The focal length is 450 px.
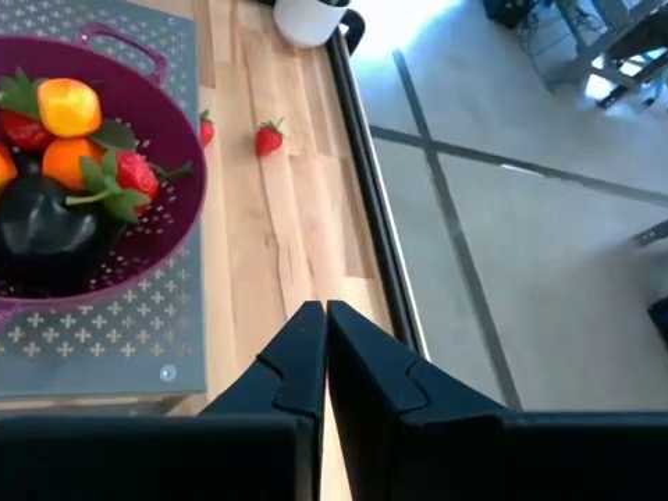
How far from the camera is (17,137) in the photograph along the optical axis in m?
0.23

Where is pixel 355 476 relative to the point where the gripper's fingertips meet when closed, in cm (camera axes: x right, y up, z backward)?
(0.4, -2.3, 2.8)

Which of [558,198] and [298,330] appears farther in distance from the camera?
[558,198]

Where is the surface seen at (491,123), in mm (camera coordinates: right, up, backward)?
(905, 738, -2706)

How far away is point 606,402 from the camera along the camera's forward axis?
204.2cm

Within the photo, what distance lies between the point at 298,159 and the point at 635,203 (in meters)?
3.18

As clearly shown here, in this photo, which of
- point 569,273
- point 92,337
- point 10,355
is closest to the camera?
point 10,355

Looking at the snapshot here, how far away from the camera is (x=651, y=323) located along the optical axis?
2502mm

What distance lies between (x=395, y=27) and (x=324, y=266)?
265.8 centimetres

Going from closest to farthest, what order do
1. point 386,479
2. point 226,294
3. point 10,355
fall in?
point 386,479 → point 10,355 → point 226,294

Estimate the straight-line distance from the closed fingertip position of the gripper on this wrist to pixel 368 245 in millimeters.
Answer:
449

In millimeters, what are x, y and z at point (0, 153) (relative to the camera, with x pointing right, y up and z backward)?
(-172, 50, -217)

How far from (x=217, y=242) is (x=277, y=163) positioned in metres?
0.14

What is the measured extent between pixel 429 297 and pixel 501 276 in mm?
470

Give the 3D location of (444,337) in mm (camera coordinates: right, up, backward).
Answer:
(413, -329, -1764)

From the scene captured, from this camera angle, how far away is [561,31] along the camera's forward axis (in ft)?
11.03

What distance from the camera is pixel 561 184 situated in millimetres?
2746

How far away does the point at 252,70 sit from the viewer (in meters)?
0.60

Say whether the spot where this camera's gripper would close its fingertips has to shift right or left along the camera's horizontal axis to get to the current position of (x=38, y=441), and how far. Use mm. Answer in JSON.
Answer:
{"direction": "left", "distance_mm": 23}

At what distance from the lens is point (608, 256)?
261.7 cm

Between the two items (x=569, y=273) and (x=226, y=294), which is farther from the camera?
(x=569, y=273)

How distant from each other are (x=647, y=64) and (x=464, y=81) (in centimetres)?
155.4

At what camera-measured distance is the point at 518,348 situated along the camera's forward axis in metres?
1.93

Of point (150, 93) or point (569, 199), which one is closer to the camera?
point (150, 93)

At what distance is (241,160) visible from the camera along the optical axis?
1.707ft

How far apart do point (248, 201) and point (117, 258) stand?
26.2 cm

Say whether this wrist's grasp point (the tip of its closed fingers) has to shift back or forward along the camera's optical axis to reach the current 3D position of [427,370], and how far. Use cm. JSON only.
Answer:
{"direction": "back", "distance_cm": 3.8}
